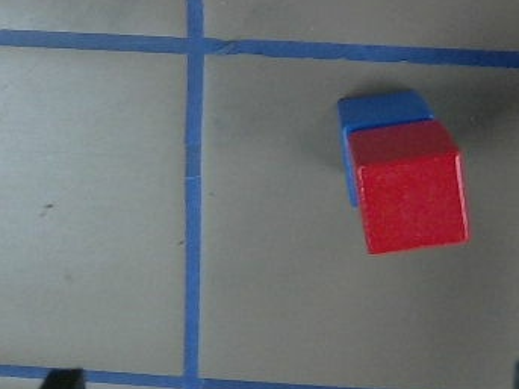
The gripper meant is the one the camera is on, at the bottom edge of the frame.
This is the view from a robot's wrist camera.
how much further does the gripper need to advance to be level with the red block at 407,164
17.4 centimeters.
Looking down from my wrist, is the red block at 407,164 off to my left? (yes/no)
No.
